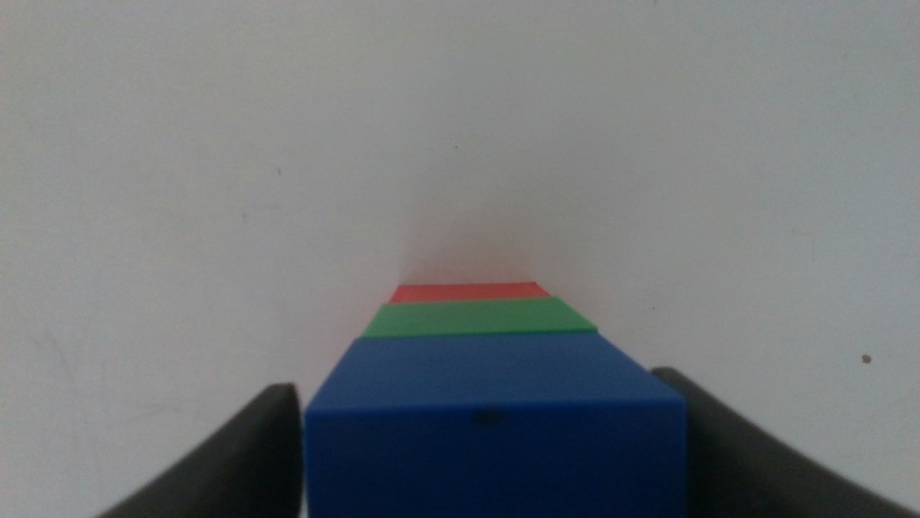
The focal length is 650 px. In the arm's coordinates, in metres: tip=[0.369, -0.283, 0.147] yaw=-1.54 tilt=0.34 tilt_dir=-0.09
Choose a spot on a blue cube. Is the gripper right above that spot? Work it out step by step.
Blue cube: at (499, 425)
Where the gripper would land: (487, 418)
Gap right in the picture ≈ -0.001 m
Gap up in the picture ≈ 0.008 m
Picture right, in the arm's axes = (cos(yaw), sin(yaw)) = (cos(-1.54), sin(-1.54)) = (0.031, -1.000)
Picture up, in the arm's axes = (-sin(yaw), cos(yaw)) = (1.000, 0.031)
Move = gap right * picture right + gap up * picture up = -0.001 * (0.031, -1.000) + 0.008 * (1.000, 0.031) = (0.008, 0.001) m
New position = tip + move = (0.369, -0.283) + (0.008, 0.001) = (0.377, -0.282) m
Distance to move = sqrt(0.008^2 + 0.001^2) = 0.008 m
Lined up (within 0.02 m)? 0.008 < 0.02, so yes
